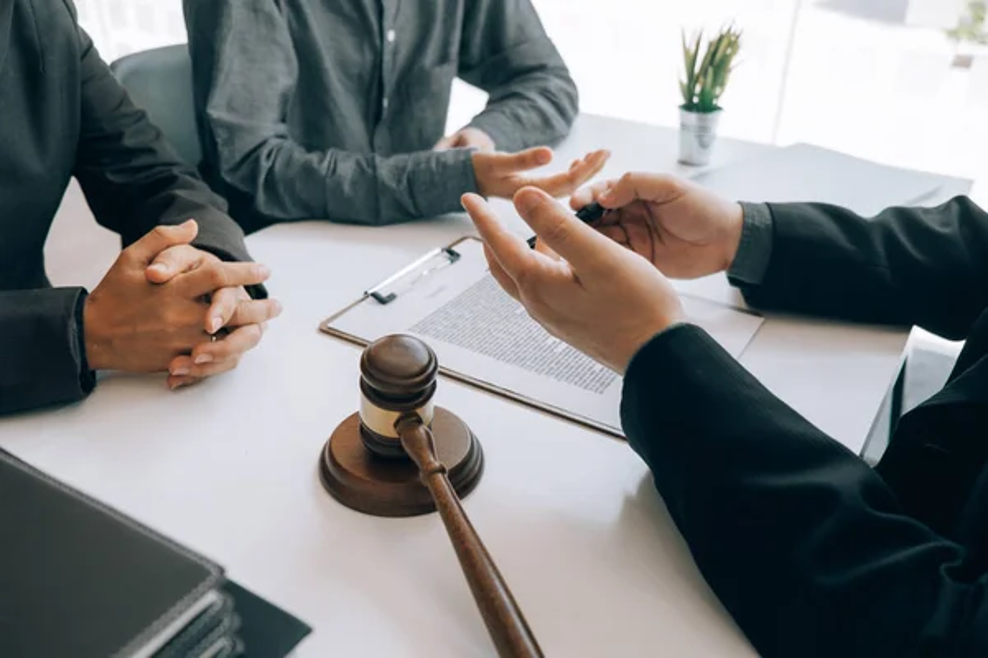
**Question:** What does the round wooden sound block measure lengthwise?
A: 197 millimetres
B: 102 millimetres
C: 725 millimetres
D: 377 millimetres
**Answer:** B

